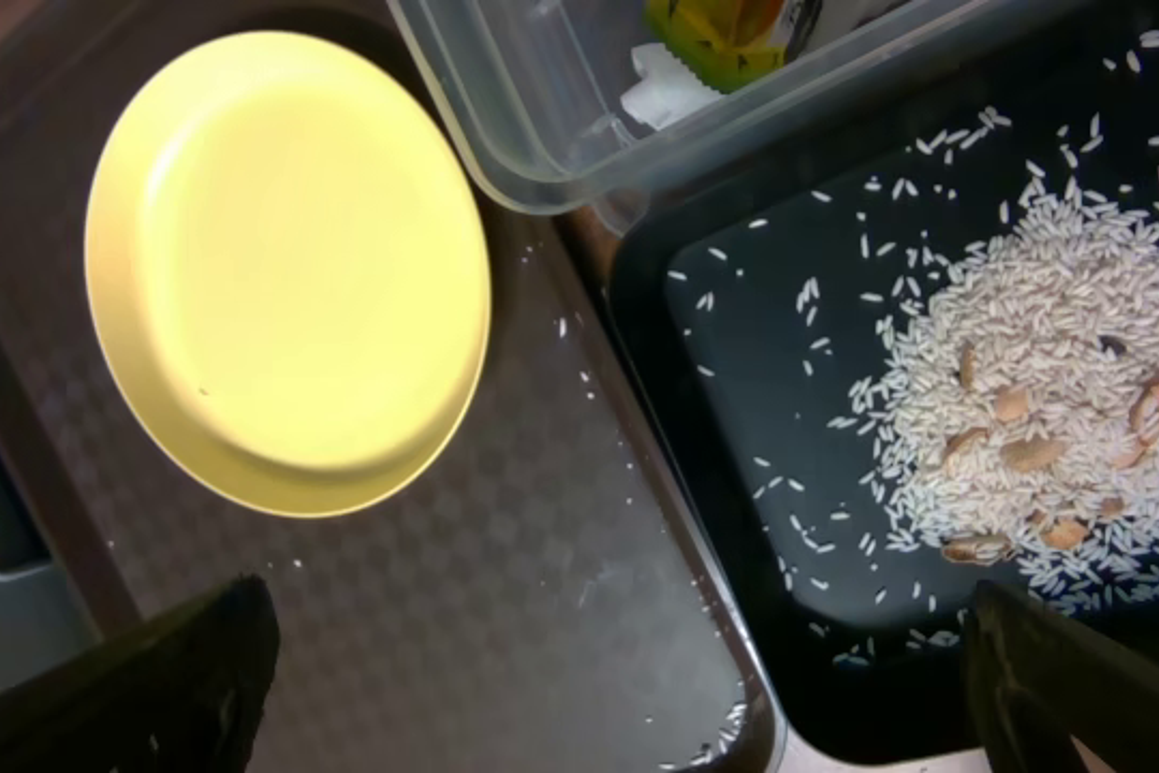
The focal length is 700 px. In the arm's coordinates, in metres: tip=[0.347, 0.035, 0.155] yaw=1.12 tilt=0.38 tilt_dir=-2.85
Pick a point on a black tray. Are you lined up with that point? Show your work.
Black tray: pixel (876, 716)
Where the gripper would land: (729, 416)
Offset right in the image ≈ 0.056 m
Offset up in the image ≈ -0.105 m
Image right, in the arm's axes = (cos(yaw), sin(yaw)) = (cos(1.12), sin(1.12)) = (0.436, 0.900)
Image up, in the arm's axes = (-sin(yaw), cos(yaw)) = (-0.900, 0.436)
Move = offset right * image right + offset up * image up = 0.056 * (0.436, 0.900) + (-0.105) * (-0.900, 0.436) = (0.119, 0.005) m
Target = tip + move = (0.347, 0.035) + (0.119, 0.005) = (0.466, 0.040) m
Distance to move = sqrt(0.119^2 + 0.005^2) = 0.119 m
Lined up (within 0.02 m)? 0.119 >= 0.02, so no
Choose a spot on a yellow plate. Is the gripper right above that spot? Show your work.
Yellow plate: pixel (288, 290)
Where the gripper would land: (729, 416)
Offset right in the image ≈ -0.181 m
Offset up in the image ≈ 0.042 m
Image right, in the arm's axes = (cos(yaw), sin(yaw)) = (cos(1.12), sin(1.12)) = (0.436, 0.900)
Image up, in the arm's axes = (-sin(yaw), cos(yaw)) = (-0.900, 0.436)
Move = offset right * image right + offset up * image up = -0.181 * (0.436, 0.900) + 0.042 * (-0.900, 0.436) = (-0.117, -0.145) m
Target = tip + move = (0.347, 0.035) + (-0.117, -0.145) = (0.230, -0.110) m
Distance to move = sqrt((-0.117)^2 + (-0.145)^2) = 0.186 m
Lined up (within 0.02 m)? 0.186 >= 0.02, so no
